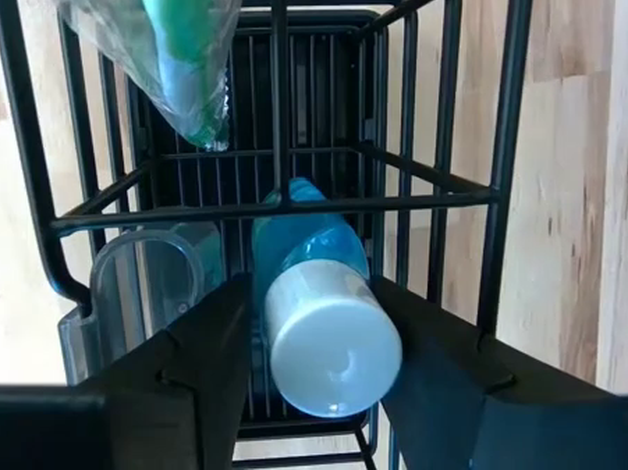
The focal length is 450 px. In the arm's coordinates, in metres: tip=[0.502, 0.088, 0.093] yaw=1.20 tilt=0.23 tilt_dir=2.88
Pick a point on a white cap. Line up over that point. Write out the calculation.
White cap: pixel (336, 344)
Spot straight below the gripper: (310, 302)
Gap right in the image ~ 0.002 m
Gap up in the image ~ 0.003 m
Image right, in the arm's axes = (cos(yaw), sin(yaw)) = (cos(1.20), sin(1.20)) = (0.362, 0.932)
Image up, in the arm's axes = (-sin(yaw), cos(yaw)) = (-0.932, 0.362)
Move = gap right * image right + gap up * image up = 0.002 * (0.362, 0.932) + 0.003 * (-0.932, 0.362) = (-0.002, 0.003) m
New position = tip + move = (0.502, 0.088) + (-0.002, 0.003) = (0.500, 0.091) m
Length of the move = sqrt((-0.002)**2 + 0.003**2) = 0.004 m
Lined up before the move (within 0.02 m)? 0.004 < 0.02, so yes
